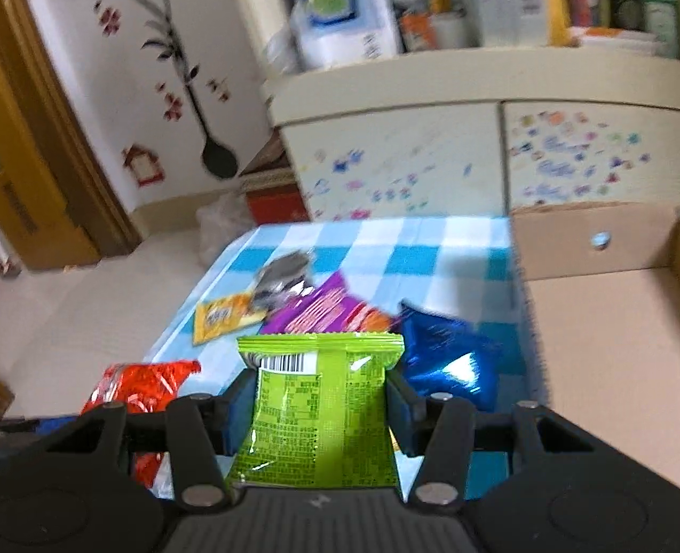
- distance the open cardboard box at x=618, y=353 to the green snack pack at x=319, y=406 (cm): 27.2
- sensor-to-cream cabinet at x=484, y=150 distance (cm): 41.5
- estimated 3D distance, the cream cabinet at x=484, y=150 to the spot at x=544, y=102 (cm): 9.2
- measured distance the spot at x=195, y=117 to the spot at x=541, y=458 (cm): 119.9
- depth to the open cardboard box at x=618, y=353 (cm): 26.2
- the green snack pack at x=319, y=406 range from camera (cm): 12.5
